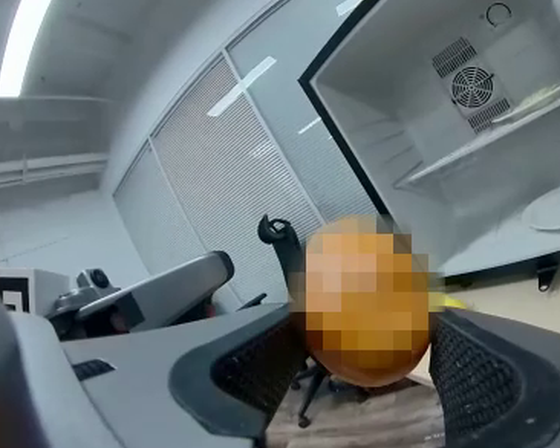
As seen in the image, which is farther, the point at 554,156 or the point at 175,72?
the point at 175,72

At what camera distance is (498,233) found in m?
0.273

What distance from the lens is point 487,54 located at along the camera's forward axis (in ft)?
0.759

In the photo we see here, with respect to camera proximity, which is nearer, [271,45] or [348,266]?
[348,266]

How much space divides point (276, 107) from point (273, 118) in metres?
0.074

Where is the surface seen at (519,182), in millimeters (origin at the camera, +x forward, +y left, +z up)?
(282, -451, 71)

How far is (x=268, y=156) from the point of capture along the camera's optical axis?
157.3cm

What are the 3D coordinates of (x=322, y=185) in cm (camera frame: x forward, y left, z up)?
(144.1, -25.8, 24.1)

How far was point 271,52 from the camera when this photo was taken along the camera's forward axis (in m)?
1.383

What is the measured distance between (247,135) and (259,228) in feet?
2.157

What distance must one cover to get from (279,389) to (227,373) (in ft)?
0.118

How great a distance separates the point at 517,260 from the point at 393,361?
0.306 meters

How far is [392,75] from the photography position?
388mm

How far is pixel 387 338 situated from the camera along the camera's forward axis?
0.077m

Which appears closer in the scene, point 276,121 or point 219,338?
point 219,338

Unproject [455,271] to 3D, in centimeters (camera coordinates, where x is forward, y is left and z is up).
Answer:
(30.0, -27.4, -8.7)

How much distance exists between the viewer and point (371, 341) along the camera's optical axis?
0.079m

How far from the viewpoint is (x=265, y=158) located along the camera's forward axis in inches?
62.48

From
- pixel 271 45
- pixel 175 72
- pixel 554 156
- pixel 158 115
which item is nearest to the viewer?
pixel 554 156

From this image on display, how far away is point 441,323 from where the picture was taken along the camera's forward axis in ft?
0.230

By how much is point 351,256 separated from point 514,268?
1.081 feet

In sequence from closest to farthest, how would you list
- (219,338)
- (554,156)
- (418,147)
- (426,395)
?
(219,338) < (554,156) < (418,147) < (426,395)

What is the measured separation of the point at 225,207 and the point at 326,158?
896mm
